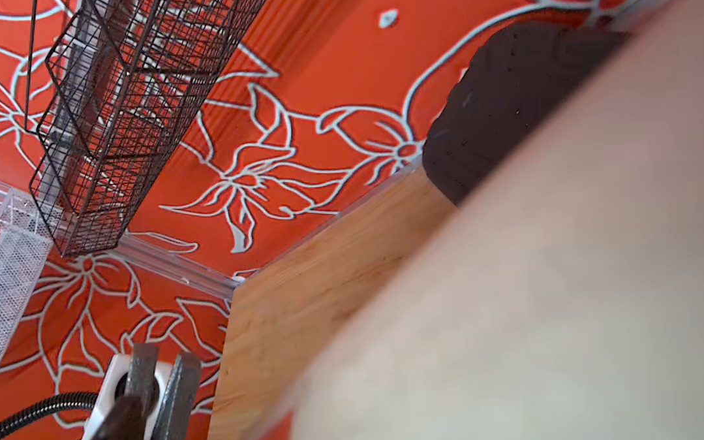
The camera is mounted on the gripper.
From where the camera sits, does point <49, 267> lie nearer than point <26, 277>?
no
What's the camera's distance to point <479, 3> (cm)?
40.8 cm
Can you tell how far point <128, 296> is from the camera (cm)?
75.7 cm
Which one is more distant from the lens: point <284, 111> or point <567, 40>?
point <284, 111>
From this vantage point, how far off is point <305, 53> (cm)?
44.2 cm
